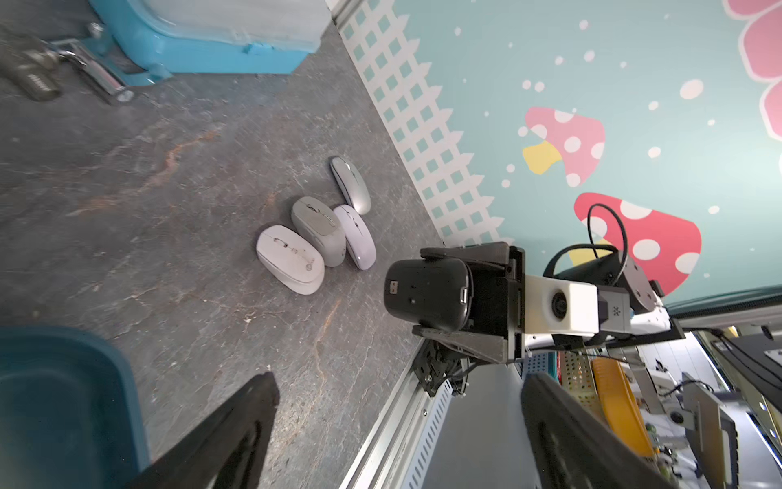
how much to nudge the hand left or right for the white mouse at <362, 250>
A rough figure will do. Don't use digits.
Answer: Left by fifty-four millimetres
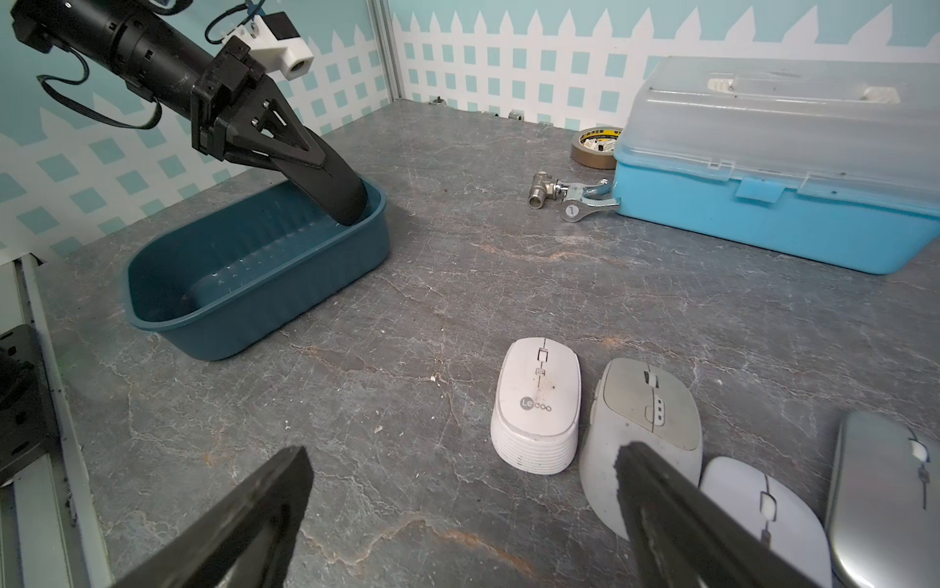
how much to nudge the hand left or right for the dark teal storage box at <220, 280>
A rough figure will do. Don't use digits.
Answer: Left by two hundred ninety-five millimetres
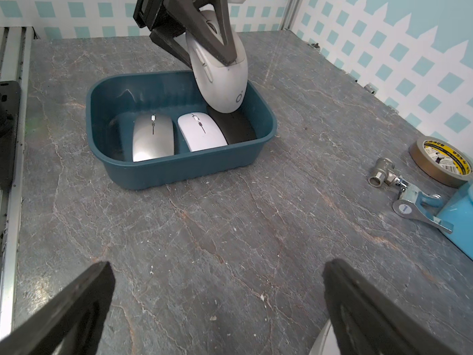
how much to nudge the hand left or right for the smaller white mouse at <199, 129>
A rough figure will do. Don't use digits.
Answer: Left by thirty-one millimetres
